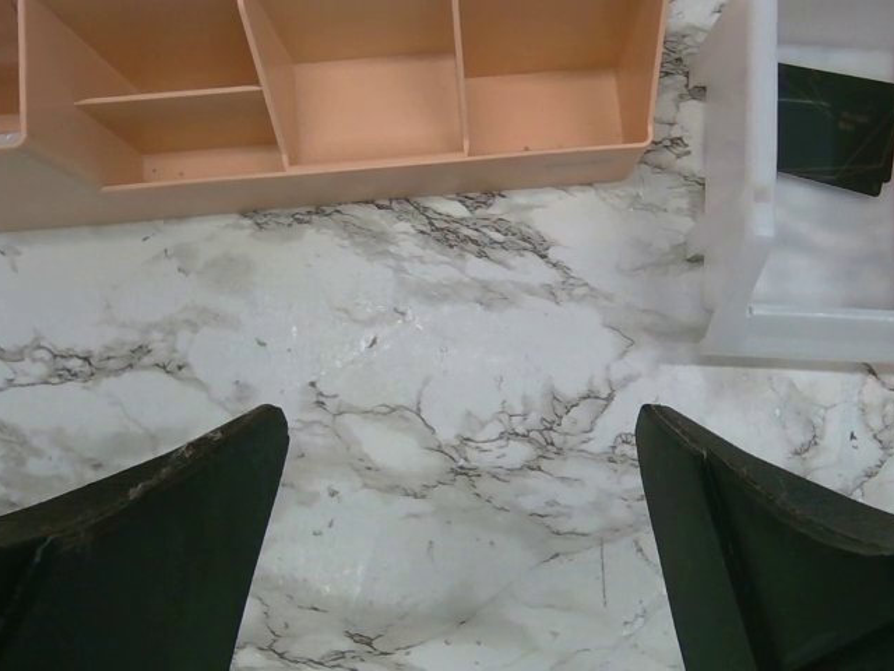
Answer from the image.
end effector tip to the black card distance = 27.9 centimeters.
lateral gap from the jaws to the white bin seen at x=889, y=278 = Right: 20.8 centimeters.
the white bin camera range = 30.3 centimeters.
